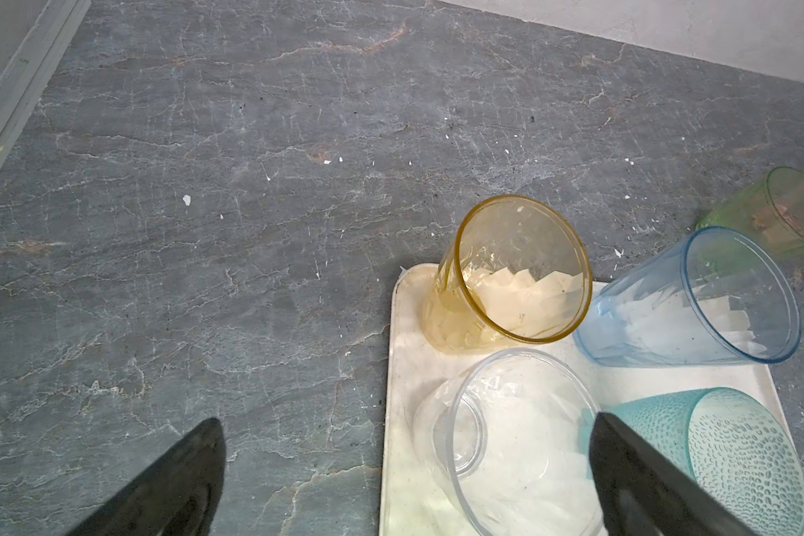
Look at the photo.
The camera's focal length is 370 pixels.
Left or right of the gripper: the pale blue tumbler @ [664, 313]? Right, as far as I can tell.
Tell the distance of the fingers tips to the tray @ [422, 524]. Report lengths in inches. About 9.0 in.
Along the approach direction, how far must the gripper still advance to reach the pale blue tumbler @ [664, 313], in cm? Around 13.5 cm forward.
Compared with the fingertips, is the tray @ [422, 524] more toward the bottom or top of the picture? The tray @ [422, 524] is closer to the bottom edge than the fingertips.
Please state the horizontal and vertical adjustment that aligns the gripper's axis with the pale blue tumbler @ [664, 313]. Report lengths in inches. You'd move 6.7 in right and 2.7 in down.
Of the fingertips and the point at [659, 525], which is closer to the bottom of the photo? The point at [659, 525] is nearer the bottom of the photo than the fingertips.
